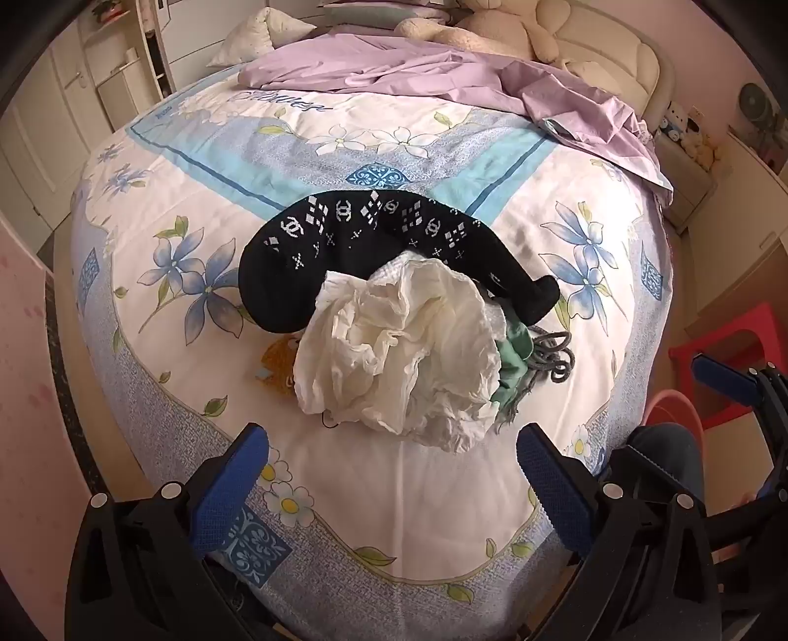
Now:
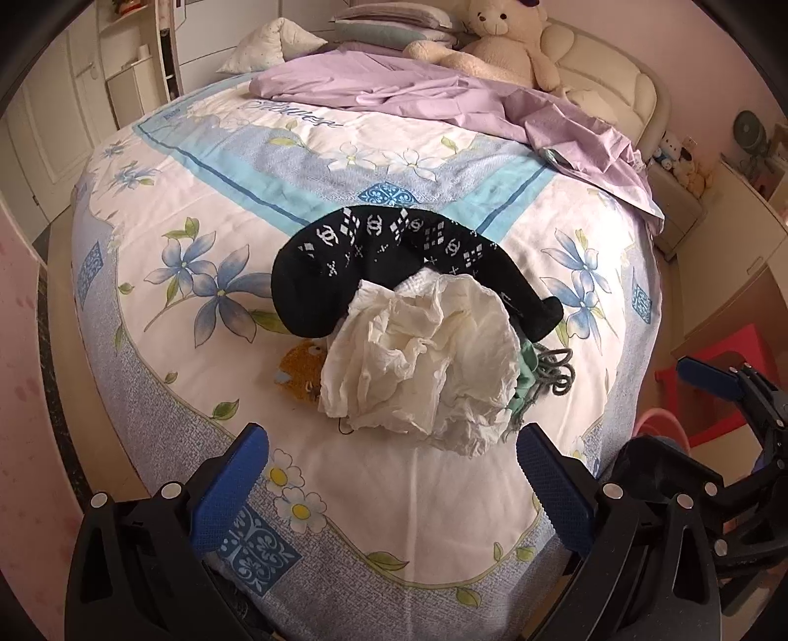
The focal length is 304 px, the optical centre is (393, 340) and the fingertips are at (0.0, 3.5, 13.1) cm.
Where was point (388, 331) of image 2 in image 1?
[357, 323]
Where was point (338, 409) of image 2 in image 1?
[313, 407]
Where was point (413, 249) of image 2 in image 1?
[392, 232]
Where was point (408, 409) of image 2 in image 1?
[379, 406]
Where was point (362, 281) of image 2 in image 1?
[328, 272]
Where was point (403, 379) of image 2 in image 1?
[374, 375]
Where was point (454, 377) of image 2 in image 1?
[432, 370]
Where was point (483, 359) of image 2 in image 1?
[461, 350]
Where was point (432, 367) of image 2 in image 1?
[404, 361]
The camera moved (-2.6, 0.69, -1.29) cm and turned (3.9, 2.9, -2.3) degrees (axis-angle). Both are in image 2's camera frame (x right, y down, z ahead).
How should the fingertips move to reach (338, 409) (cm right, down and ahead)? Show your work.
Same point in image 1: (313, 407)
Lens distortion: small
Corrected for the turn = (313, 407) rotated by (-3.9, -2.9, 2.3) degrees = (292, 427)
Disparity in x = 292 - 338 = -46 px
Pixels from centre = 292 - 393 = -101 px
Depth = (focal length * move right - pixels from centre * move ahead) / disparity = (304 * (-2.6) - (-101) * (-1.29)) / (-46) = (-790.4 - 130.29) / (-46) = -920.69 / (-46) = 20.0 cm
Right of the camera ~ -3.7 cm
Down from the camera ~ 4.7 cm
Offset = (right, down, depth) - fingertips = (-3.7, 4.7, 20.0) - (0.0, 3.5, 13.1) = (-3.7, 1.2, 6.9) cm
If I closed now, would that point be between the fingertips? no
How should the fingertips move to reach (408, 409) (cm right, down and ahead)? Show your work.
Same point in image 1: (379, 406)
Lens distortion: small
Corrected for the turn = (379, 406) rotated by (-3.9, -2.9, 2.3) degrees = (360, 427)
Disparity in x = 360 - 408 = -48 px
Pixels from centre = 360 - 393 = -33 px
Depth = (focal length * move right - pixels from centre * move ahead) / disparity = (304 * (-2.6) - (-33) * (-1.29)) / (-48) = (-790.4 - 42.57) / (-48) = -832.97 / (-48) = 17.4 cm
Right of the camera = (x - centre x) * depth / focal length = (408 - 393) * 17.4 / 304 = 0.9 cm
Down from the camera = (y - centre y) * depth / focal length = (409 - 340) * 17.4 / 304 = 3.9 cm
Offset = (right, down, depth) - fingertips = (0.9, 3.9, 17.4) - (0.0, 3.5, 13.1) = (0.9, 0.4, 4.3) cm
If I closed now, would that point be between the fingertips? no
